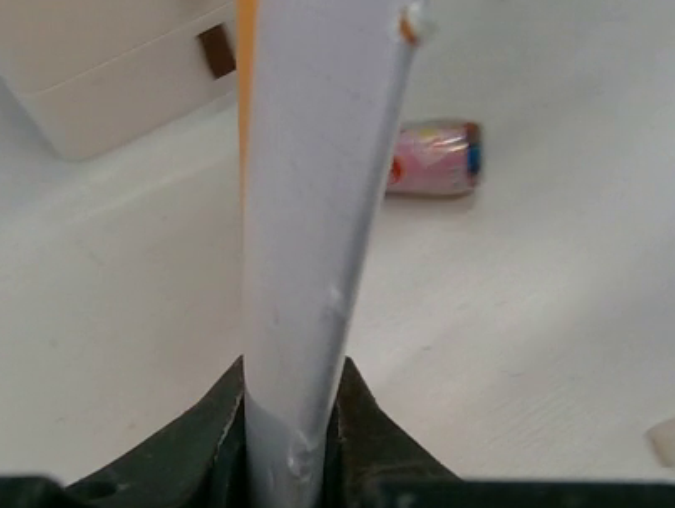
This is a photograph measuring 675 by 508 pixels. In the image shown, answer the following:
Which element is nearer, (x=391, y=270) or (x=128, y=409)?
(x=128, y=409)

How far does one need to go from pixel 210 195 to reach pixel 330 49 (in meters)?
0.407

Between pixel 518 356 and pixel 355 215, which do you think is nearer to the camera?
pixel 355 215

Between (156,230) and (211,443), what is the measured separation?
0.388 m

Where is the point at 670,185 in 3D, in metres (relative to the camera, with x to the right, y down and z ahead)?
(0.225, -0.046, 0.451)

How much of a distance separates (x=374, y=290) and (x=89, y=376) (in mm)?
192

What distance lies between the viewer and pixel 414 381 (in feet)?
1.313

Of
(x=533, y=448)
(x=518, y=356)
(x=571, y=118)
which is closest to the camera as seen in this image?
(x=533, y=448)

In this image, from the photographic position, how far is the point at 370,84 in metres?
0.069

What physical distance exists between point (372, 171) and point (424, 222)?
1.255 feet

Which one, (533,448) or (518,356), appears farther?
(518,356)

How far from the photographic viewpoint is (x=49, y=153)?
496mm

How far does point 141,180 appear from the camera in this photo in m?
0.480

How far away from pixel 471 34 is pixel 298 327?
0.487 metres

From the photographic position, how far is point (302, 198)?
7.9 centimetres

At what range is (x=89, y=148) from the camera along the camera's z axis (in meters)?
0.483

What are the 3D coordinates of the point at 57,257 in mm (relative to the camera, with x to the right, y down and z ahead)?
(-196, 2, 455)

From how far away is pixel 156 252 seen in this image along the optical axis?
452 millimetres

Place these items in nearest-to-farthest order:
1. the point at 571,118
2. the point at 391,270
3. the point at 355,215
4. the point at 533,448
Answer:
the point at 355,215
the point at 533,448
the point at 391,270
the point at 571,118

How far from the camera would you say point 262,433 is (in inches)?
3.66

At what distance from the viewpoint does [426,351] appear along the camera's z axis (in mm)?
408

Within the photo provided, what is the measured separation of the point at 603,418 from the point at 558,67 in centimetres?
26.4

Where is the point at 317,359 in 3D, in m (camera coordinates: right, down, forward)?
(-0.003, 0.013, 0.081)
